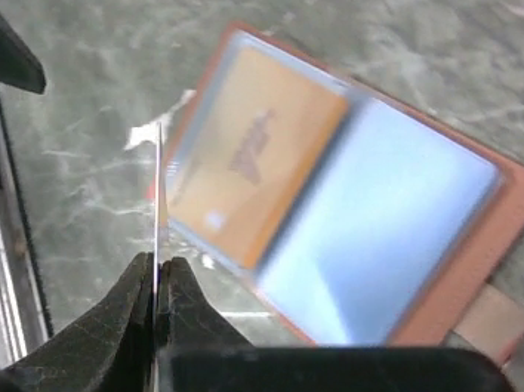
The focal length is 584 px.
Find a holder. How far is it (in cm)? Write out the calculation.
Pixel: (351, 206)
Edges: (277, 313), (391, 98)
Size in pixels = √((391 − 277)² + (313 − 98)²) = 243 px
Actual size ≈ 10.1 cm
Distance from the camera = focal length × actual size / size in pixels = 584 × 10.1 / 243 = 24.3 cm
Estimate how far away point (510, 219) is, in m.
0.200
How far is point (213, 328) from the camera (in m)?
0.093
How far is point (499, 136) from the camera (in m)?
0.209
